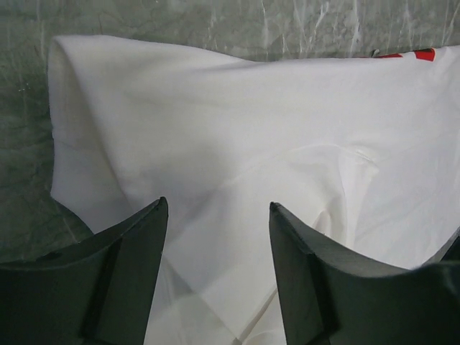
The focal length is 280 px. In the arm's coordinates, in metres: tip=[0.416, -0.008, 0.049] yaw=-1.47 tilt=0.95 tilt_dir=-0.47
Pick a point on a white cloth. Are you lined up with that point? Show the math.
White cloth: pixel (348, 141)
Going straight down, the gripper lands at: (188, 197)
Offset right in the picture ≈ 0.177 m
Offset up in the picture ≈ 0.034 m
Picture right, in the arm's axes = (cos(yaw), sin(yaw)) = (cos(-1.47), sin(-1.47)) = (0.101, -0.995)
Picture up, in the arm's axes = (-sin(yaw), cos(yaw)) = (0.995, 0.101)
Move = offset right × picture right + offset up × picture up = 0.177 × (0.101, -0.995) + 0.034 × (0.995, 0.101) = (0.052, -0.173) m
Target = tip + move = (0.416, -0.008) + (0.052, -0.173) = (0.468, -0.181) m
Length of the move = √(0.052² + (-0.173)²) = 0.181 m
Lined up (within 0.02 m)? 0.181 ≥ 0.02, so no
